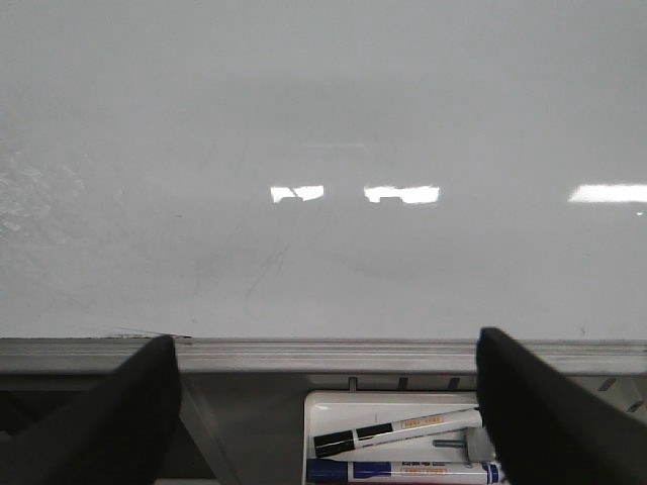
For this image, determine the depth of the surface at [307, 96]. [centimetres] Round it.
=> 25 cm
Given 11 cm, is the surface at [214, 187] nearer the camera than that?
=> No
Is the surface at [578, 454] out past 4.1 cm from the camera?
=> Yes
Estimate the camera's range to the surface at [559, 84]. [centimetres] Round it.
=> 25 cm
